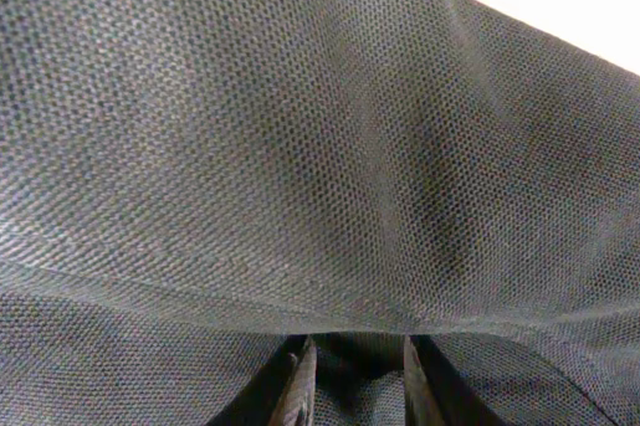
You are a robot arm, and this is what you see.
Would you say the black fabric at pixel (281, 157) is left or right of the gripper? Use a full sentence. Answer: The black fabric at pixel (281, 157) lies to the gripper's left.
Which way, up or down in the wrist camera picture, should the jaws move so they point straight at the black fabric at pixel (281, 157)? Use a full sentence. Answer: In the wrist camera frame, the gripper points at the black fabric at pixel (281, 157) by going up.
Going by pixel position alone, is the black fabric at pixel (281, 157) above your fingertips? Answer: Yes.
